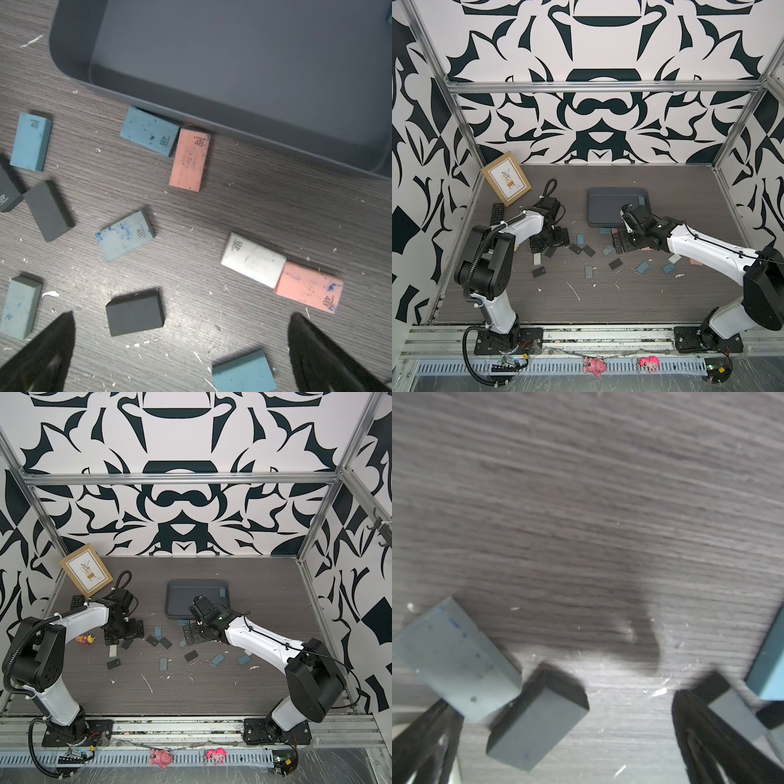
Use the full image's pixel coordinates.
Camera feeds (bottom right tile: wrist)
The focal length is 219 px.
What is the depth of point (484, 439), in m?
0.063
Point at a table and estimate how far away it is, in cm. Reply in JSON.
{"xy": [550, 510], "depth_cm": 7.1}
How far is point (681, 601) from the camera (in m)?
0.090
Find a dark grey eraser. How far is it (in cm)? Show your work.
Position in the image: (537, 720)
Endpoints: (506, 764), (568, 683)
Apparent size = √((568 - 506)² + (764 - 683)²) = 102 px
Actual size ≈ 4.5 cm
Depth = focal length · actual size / apparent size = 219 · 4.5 / 102 = 9.7 cm
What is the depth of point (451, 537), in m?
0.071
